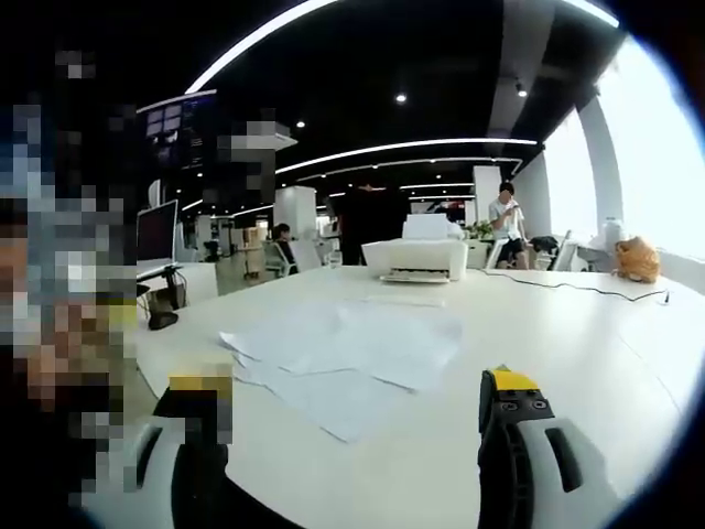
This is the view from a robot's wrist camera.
sensor-to-surface at (517, 132) distance (millimetres):
2916
sensor-to-surface at (508, 137) distance (millimetres):
3164
sensor-to-surface at (459, 266) distance (millimetres):
815
sensor-to-surface at (346, 427) distance (millimetres):
208
sensor-to-surface at (454, 209) distance (millimetres):
5474
sensor-to-surface at (304, 337) distance (millimetres):
442
